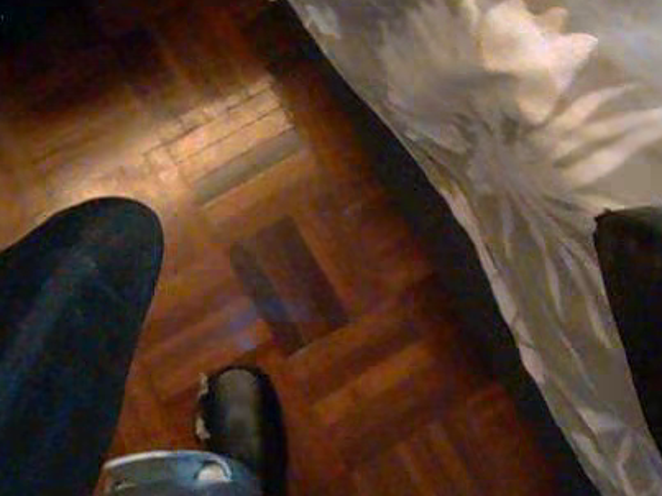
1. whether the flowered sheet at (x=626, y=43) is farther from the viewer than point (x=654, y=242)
Yes.
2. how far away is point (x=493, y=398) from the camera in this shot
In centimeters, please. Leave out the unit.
67.9
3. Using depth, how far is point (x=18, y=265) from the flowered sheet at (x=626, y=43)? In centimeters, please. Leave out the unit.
23.3
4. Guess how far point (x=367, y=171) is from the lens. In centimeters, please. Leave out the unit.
68.7
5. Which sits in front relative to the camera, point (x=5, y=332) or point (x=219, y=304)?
point (x=5, y=332)
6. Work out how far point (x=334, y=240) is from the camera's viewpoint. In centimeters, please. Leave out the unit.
68.7
